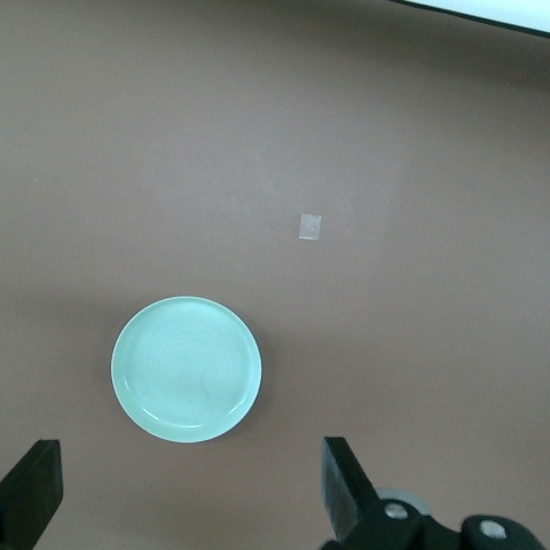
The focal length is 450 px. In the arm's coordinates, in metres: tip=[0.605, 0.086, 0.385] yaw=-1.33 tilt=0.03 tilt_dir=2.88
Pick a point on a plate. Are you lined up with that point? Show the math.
Plate: pixel (187, 366)
Spot straight below the gripper: (216, 295)
Offset right in the image ≈ -0.038 m
Offset up in the image ≈ -0.089 m
Image right, in the arm's axes = (cos(yaw), sin(yaw)) = (cos(-1.33), sin(-1.33)) = (0.238, -0.971)
Image up, in the arm's axes = (-sin(yaw), cos(yaw)) = (0.971, 0.238)
Move = offset right × image right + offset up × image up = -0.038 × (0.238, -0.971) + (-0.089) × (0.971, 0.238) = (-0.095, 0.016) m
New position = tip + move = (0.605, 0.086) + (-0.095, 0.016) = (0.510, 0.102) m
Distance to move = √((-0.095)² + 0.016²) = 0.096 m
Lined up (within 0.02 m)? 0.096 ≥ 0.02, so no
